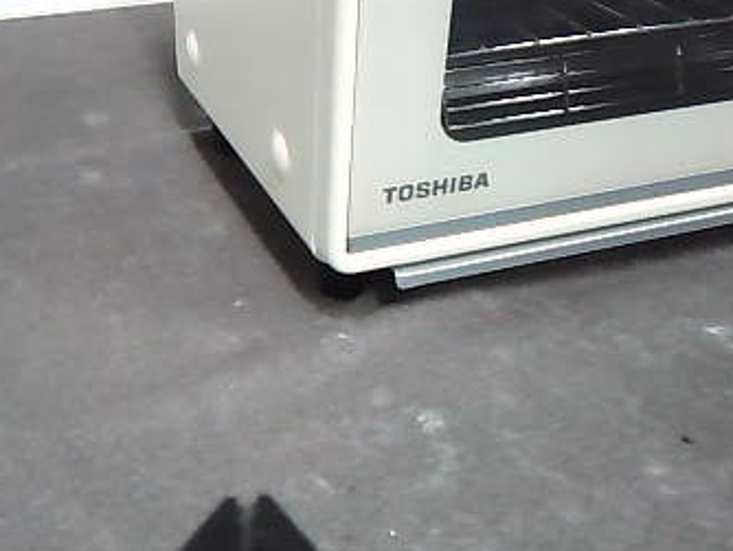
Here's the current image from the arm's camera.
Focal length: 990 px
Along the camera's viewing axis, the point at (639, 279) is 41.7 cm out.
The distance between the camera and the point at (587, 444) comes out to 32.9 cm.
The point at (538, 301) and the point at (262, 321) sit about 10.9 cm from each other.
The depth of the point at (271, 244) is 42.7 cm.
